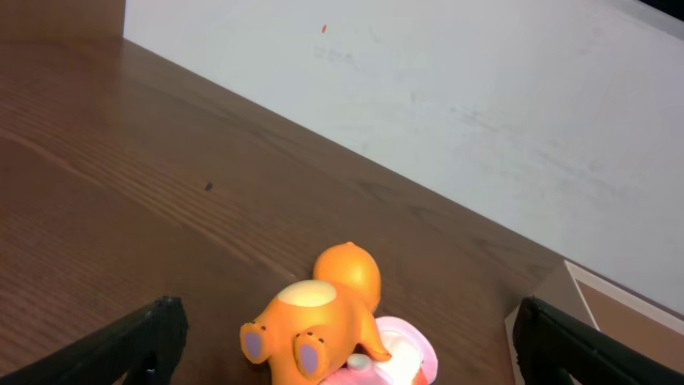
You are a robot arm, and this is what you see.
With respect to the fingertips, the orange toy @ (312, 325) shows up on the left side of the frame.
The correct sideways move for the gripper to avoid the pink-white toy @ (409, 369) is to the left.
